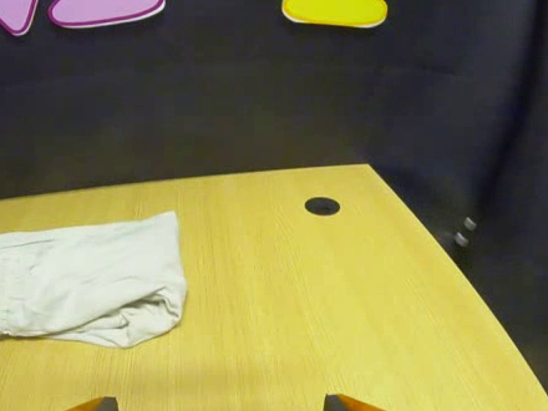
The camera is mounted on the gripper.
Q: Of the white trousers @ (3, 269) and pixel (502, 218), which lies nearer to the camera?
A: the white trousers @ (3, 269)
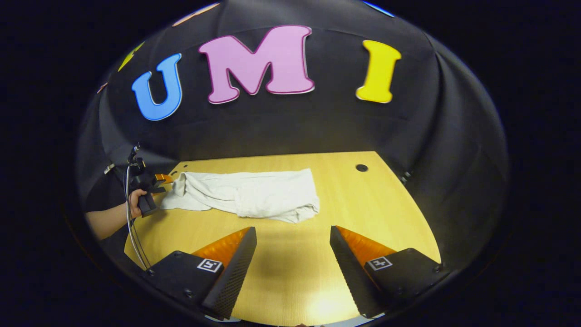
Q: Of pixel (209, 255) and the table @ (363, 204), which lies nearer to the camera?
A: pixel (209, 255)
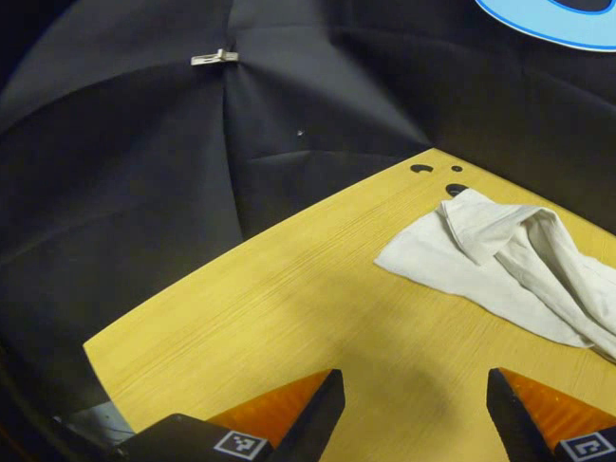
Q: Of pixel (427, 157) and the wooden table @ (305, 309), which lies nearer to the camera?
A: the wooden table @ (305, 309)
